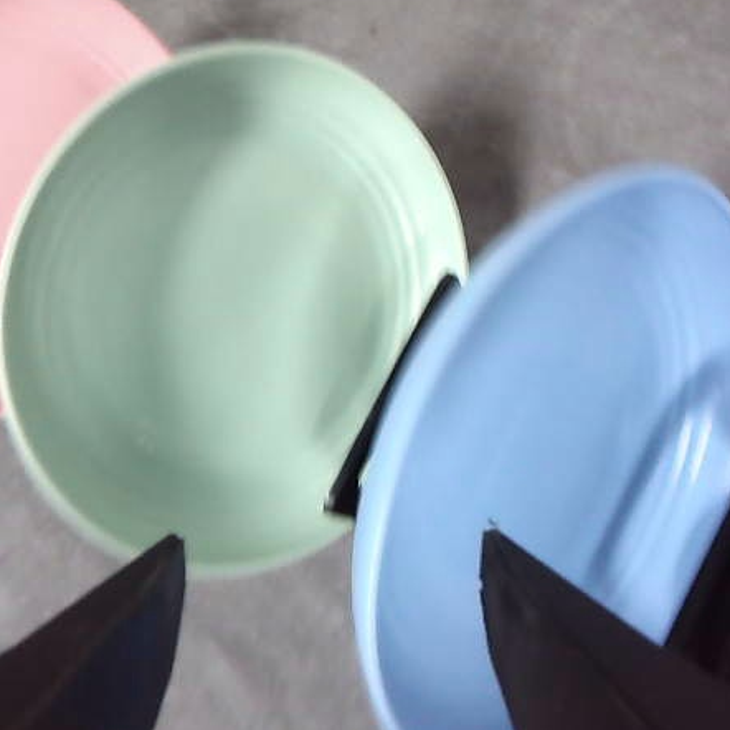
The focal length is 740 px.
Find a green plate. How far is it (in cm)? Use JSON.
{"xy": [233, 245], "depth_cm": 29.7}
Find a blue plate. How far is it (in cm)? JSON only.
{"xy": [577, 397], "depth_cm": 25.5}
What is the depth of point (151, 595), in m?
0.10
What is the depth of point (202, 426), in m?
0.30
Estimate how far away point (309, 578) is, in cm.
35.1
